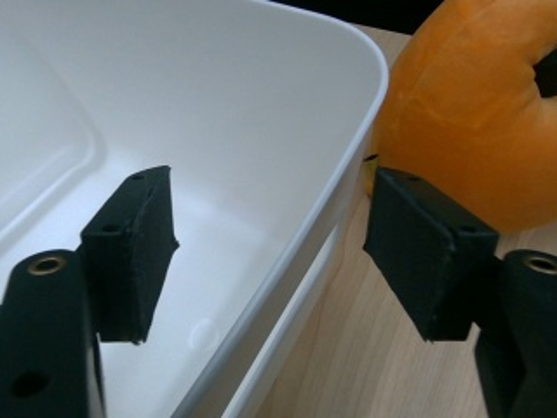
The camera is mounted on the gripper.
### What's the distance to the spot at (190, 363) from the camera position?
approximately 20.1 centimeters

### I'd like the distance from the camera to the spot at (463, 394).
approximately 20.1 centimeters

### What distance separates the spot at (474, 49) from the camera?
approximately 17.4 centimeters

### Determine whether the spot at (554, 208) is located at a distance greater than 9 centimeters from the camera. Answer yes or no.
yes

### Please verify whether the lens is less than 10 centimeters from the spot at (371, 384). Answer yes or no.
no

